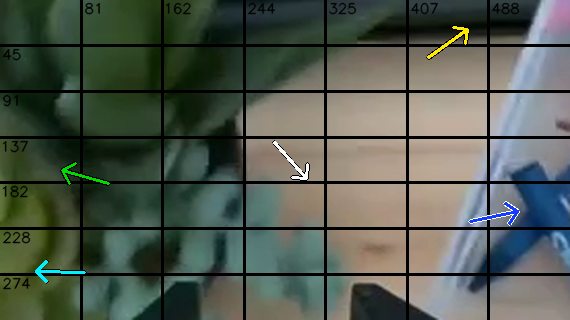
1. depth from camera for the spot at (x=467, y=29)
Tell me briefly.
Depth: 213 mm.
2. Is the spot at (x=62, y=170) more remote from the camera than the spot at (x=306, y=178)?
no
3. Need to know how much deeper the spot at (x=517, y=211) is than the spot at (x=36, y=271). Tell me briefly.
By about 52 mm.
